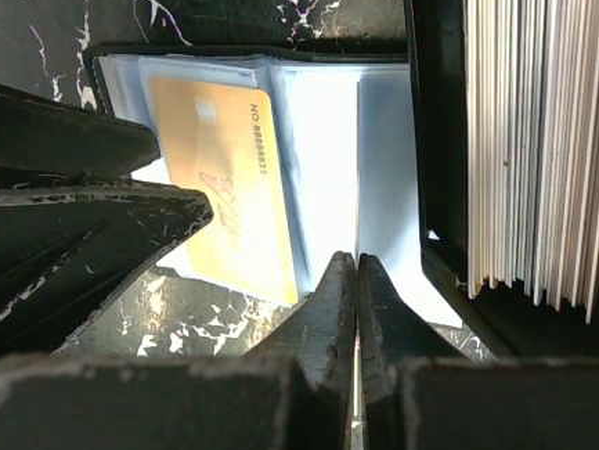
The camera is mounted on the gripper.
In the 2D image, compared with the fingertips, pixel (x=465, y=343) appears lower.
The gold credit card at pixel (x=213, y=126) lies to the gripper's left.
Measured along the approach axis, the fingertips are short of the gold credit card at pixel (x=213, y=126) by 56 mm.
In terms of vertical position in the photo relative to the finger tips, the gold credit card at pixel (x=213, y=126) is further up.
